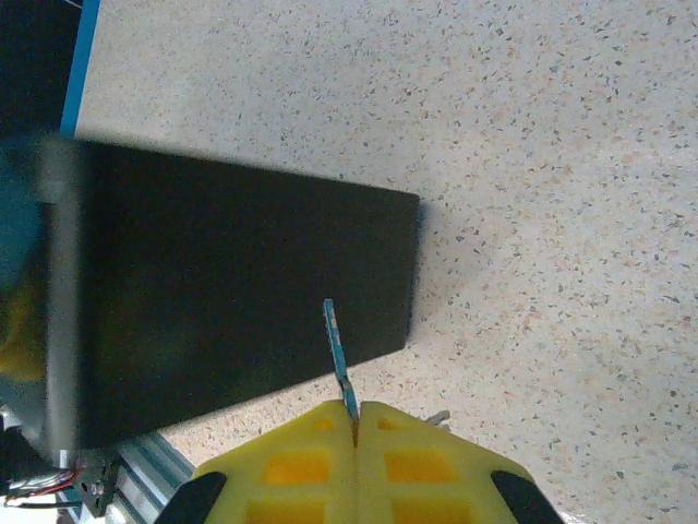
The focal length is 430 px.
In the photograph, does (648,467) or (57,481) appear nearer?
(648,467)

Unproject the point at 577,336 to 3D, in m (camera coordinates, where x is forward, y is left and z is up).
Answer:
(0.192, -0.103, -0.032)

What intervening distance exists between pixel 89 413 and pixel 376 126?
224 millimetres

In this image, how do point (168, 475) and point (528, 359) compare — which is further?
point (168, 475)

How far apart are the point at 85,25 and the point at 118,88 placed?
246mm

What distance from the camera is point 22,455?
1.422ft

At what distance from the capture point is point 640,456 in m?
0.17

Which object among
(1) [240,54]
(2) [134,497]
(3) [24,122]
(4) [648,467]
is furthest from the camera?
(3) [24,122]

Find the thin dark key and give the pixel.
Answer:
[337, 349]

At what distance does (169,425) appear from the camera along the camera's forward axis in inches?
5.15

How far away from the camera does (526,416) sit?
0.663 feet

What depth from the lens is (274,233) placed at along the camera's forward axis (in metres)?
0.15

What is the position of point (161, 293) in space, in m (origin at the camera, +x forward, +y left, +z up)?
(0.123, 0.055, -0.008)

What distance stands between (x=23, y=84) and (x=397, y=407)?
2.442 ft

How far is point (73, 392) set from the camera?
0.11 m

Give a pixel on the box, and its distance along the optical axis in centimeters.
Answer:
[218,306], 13.9 centimeters

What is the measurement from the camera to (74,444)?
0.11 m

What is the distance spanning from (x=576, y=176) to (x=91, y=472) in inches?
20.93

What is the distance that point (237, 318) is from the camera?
0.14m
